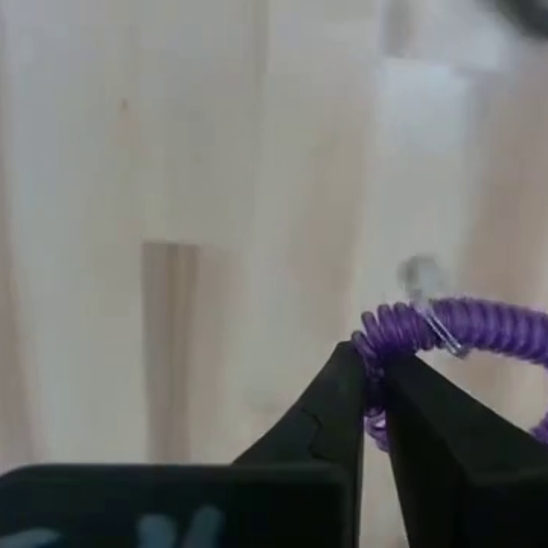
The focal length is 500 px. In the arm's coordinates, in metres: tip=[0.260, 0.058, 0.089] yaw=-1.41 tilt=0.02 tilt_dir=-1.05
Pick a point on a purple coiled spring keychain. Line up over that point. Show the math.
Purple coiled spring keychain: pixel (454, 324)
Spot straight below the gripper: (351, 242)
Error right in the picture: about 0.017 m
Error up in the picture: about 0.009 m (as if seen from straight overhead; perspective puts the point's pixel below the landing spot)
Picture right, in the arm's axes = (cos(yaw), sin(yaw)) = (cos(-1.41), sin(-1.41)) = (0.160, -0.987)
Picture up, in the arm's axes = (-sin(yaw), cos(yaw)) = (0.987, 0.160)
Move = error right * picture right + error up * picture up = 0.017 * (0.160, -0.987) + 0.009 * (0.987, 0.160) = (0.012, -0.015) m
Goal = tip + move = (0.260, 0.058) + (0.012, -0.015) = (0.272, 0.043) m
Distance to move = sqrt(0.012^2 + (-0.015)^2) = 0.019 m
Lined up already (within 0.02 m)? 0.019 < 0.02, so yes
